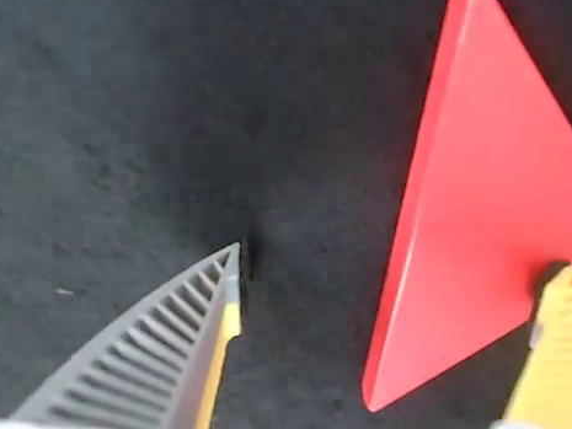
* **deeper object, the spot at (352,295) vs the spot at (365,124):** the spot at (352,295)
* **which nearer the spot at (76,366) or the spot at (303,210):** the spot at (76,366)
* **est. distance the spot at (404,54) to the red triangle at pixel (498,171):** 1.2 in
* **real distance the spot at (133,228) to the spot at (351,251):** 1.9 in
